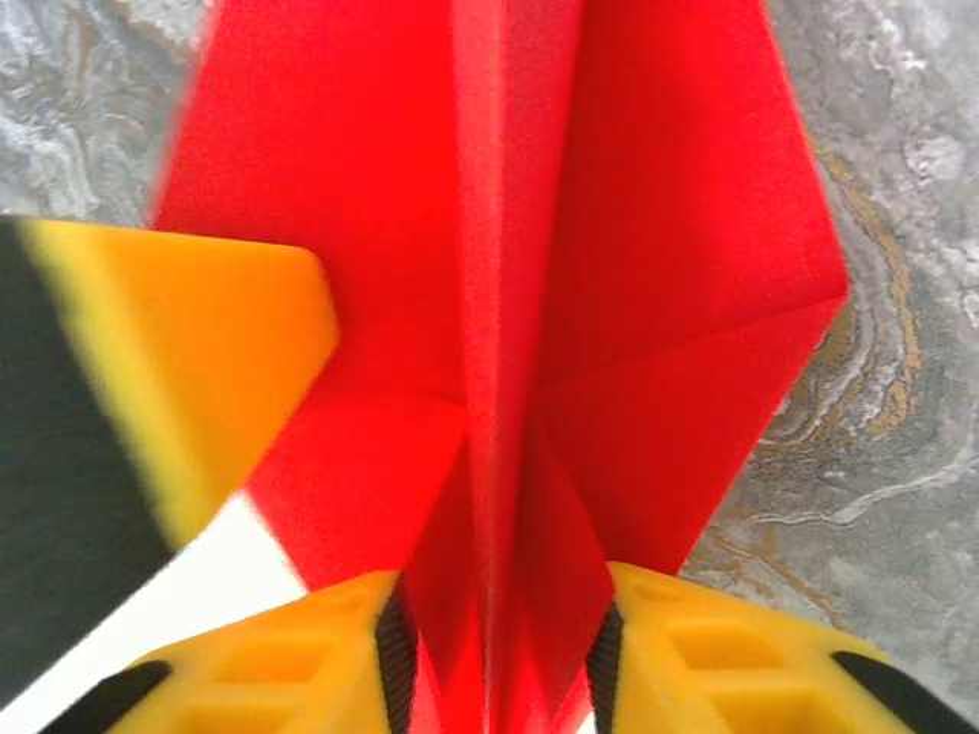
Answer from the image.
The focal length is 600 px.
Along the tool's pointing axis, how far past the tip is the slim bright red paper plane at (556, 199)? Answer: 2.7 cm
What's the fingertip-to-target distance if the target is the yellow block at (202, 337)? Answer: 5.8 cm
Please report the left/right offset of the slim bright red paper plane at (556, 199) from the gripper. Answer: 0.9 cm right
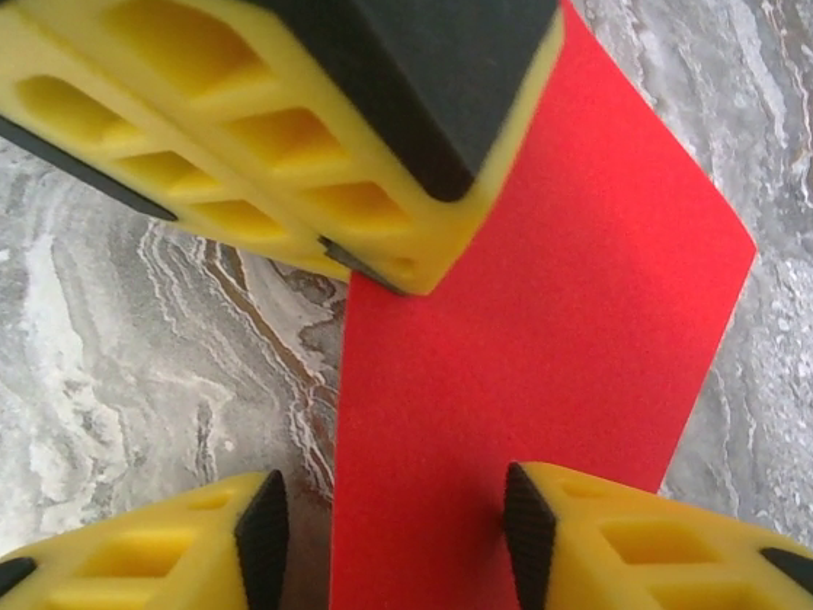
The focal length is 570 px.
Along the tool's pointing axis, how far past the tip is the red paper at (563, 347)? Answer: 3.3 cm
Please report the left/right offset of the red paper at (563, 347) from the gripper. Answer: 3.6 cm right
